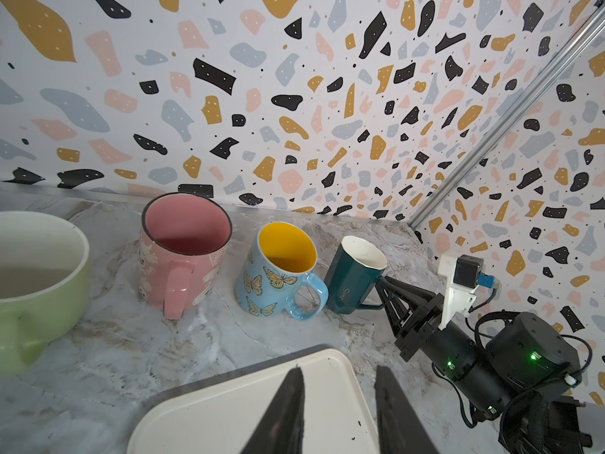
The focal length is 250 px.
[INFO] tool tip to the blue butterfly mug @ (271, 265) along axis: 20.1 cm
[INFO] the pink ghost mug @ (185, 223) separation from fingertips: 30.2 cm
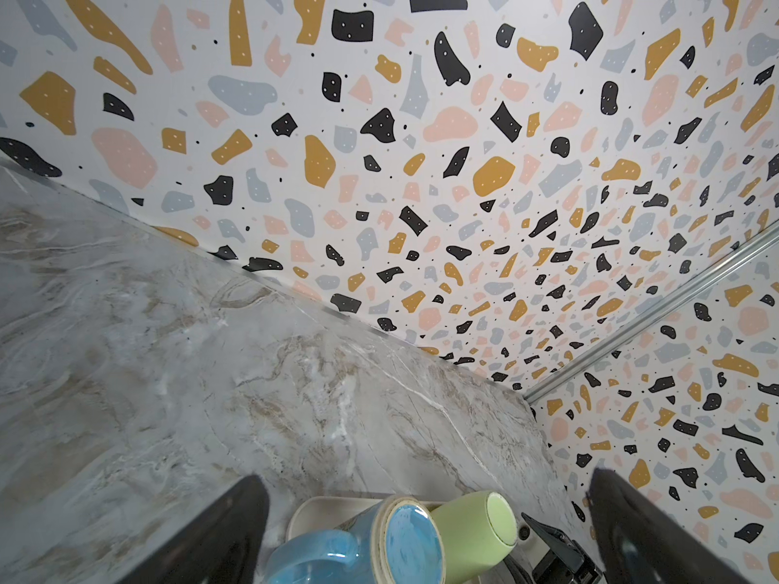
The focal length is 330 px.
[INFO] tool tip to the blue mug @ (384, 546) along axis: 8.9 cm
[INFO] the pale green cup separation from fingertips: 33.6 cm
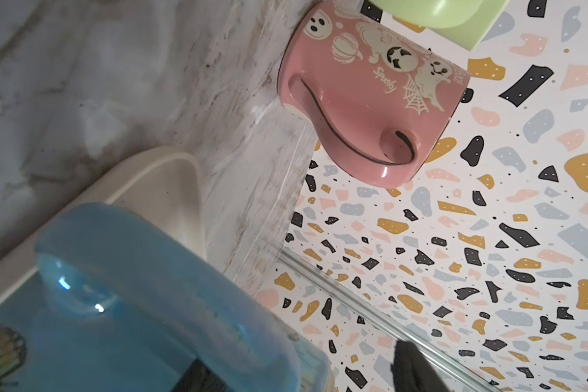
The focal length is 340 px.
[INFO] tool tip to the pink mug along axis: 16.0 cm
